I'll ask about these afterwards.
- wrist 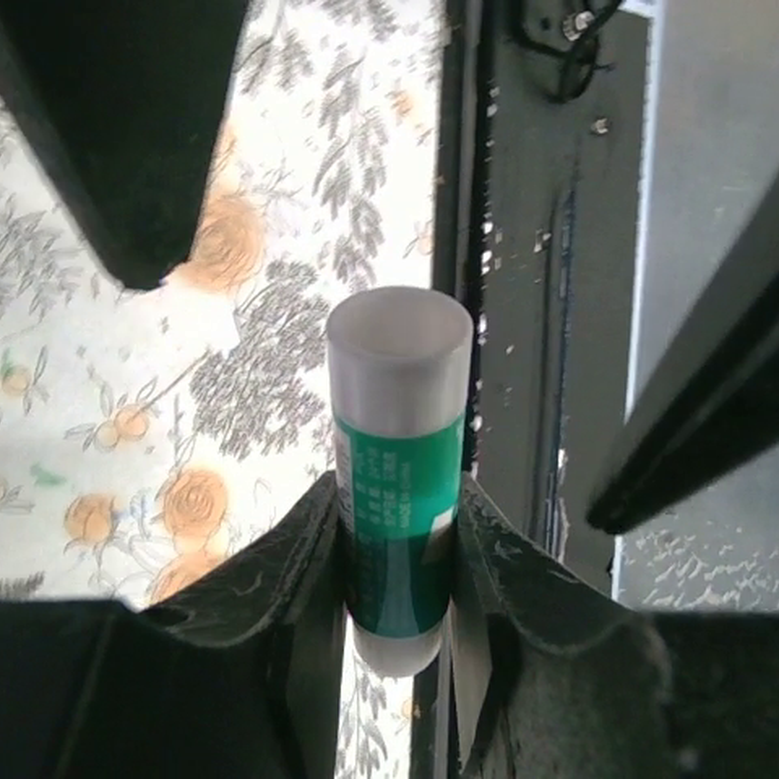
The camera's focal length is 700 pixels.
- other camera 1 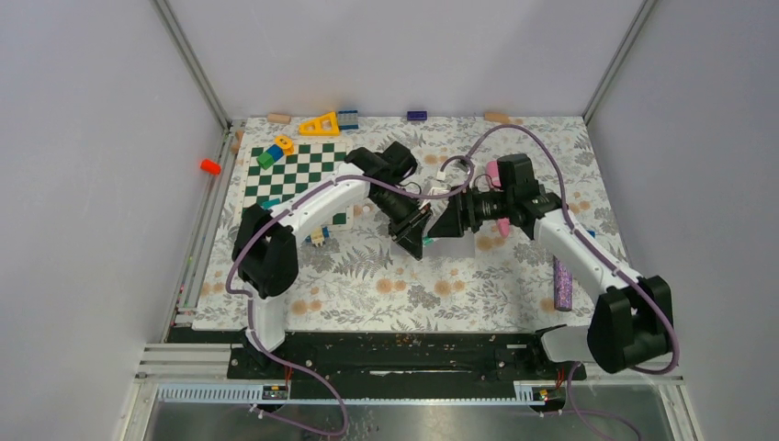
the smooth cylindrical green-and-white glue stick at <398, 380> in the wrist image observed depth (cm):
8.8
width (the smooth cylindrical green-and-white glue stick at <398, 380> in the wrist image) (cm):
1.8
